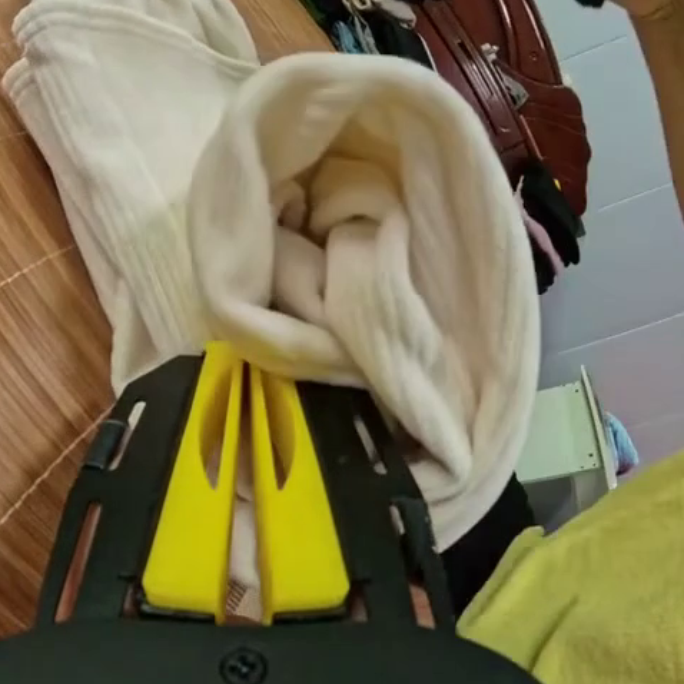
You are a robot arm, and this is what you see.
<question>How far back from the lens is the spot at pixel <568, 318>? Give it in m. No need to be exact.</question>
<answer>Around 1.83 m.</answer>
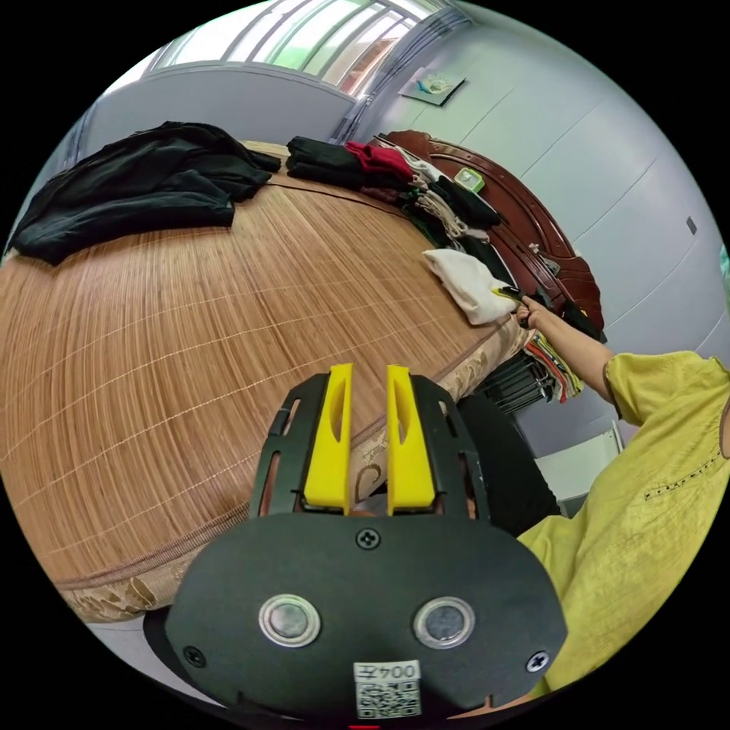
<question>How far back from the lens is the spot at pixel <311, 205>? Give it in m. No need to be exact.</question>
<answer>Around 0.53 m.</answer>
